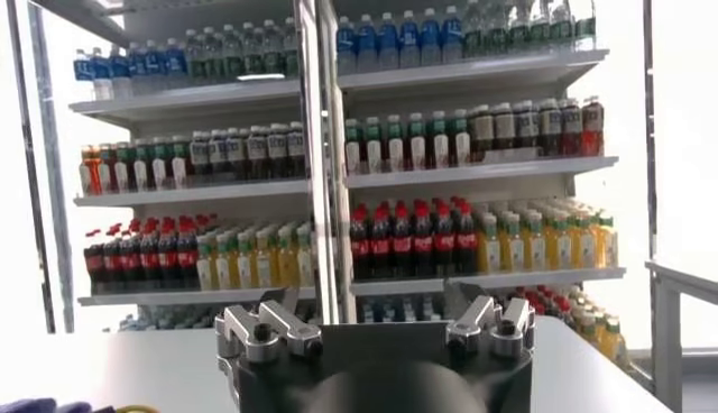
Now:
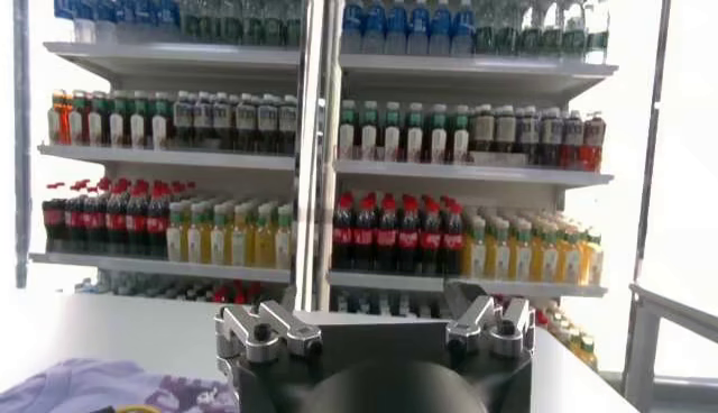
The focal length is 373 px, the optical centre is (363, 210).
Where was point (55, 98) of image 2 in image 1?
[84, 153]
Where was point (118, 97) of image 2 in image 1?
[139, 144]
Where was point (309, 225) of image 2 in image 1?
[327, 239]
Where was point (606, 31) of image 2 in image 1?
[592, 17]
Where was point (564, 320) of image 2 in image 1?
[588, 303]
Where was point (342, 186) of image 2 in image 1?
[355, 201]
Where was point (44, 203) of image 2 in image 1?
[85, 251]
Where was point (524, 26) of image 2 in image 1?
[510, 24]
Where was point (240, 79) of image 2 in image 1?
[248, 112]
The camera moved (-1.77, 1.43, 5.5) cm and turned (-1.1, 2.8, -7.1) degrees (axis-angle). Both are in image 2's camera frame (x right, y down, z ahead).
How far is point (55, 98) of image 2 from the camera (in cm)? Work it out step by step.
Match in image 1: (84, 153)
Lens distortion: small
With the camera's turn undone = (84, 153) rotated by (1.1, -2.8, 7.1) degrees = (63, 107)
Shift in y = 107 − 98 = 9 px, too small to triangulate
Depth ≈ 123.2 cm
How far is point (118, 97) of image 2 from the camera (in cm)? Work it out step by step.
Match in image 1: (139, 144)
Lens distortion: small
With the camera's turn undone = (139, 144) rotated by (1.1, -2.8, 7.1) degrees = (123, 105)
Shift in y = 105 − 97 = 8 px, too small to triangulate
Depth ≈ 123.4 cm
